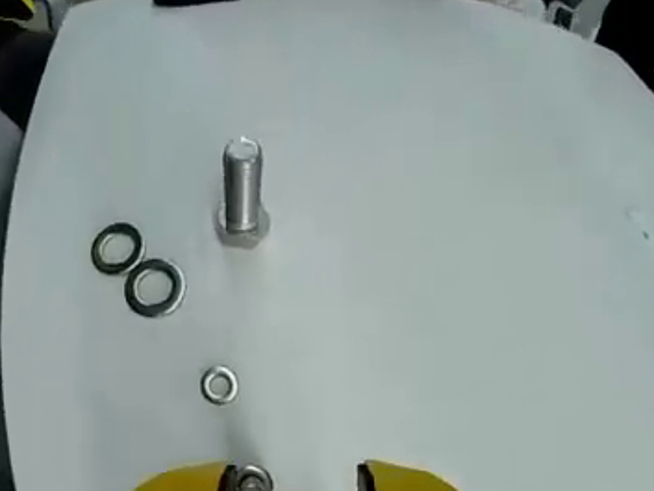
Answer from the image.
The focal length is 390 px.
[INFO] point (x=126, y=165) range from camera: 25.3 centimetres.
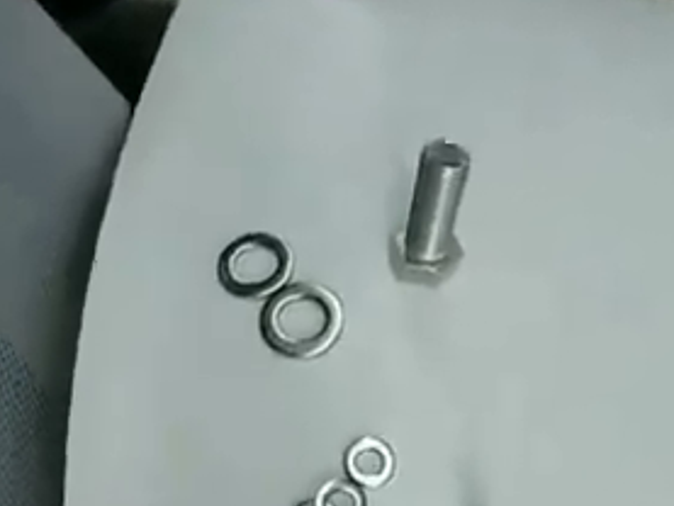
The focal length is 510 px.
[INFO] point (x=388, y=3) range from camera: 41.0 centimetres.
